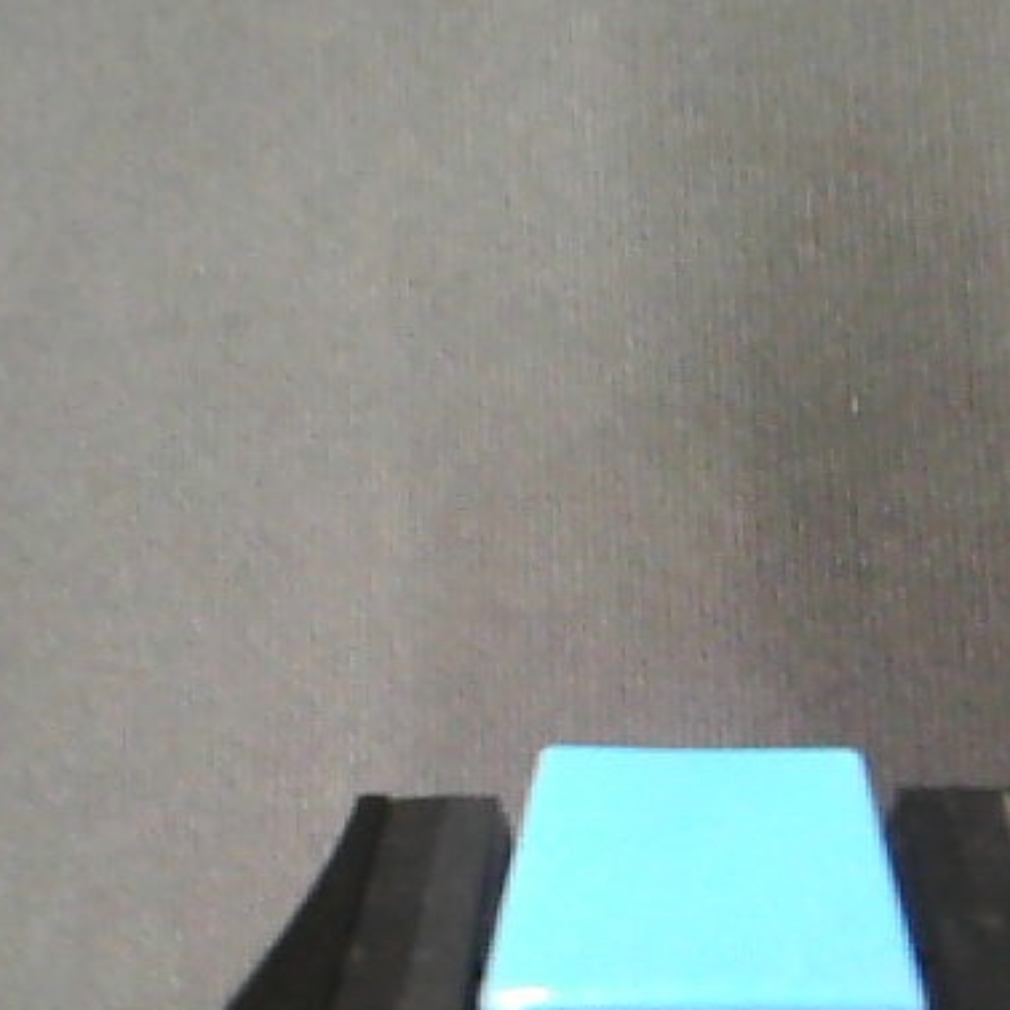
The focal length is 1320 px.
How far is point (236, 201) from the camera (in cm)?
28.4
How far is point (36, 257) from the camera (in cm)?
29.0
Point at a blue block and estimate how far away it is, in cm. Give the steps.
Location: (701, 1003)
Edge pixels: (484, 983), (920, 983)
Span in the image = 920 − 484 = 436 px
True span ≈ 2.7 cm
Depth = focal length × true span ÷ span in the image = 1320 × 2.7 ÷ 436 = 8.2 cm
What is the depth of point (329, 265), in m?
0.279
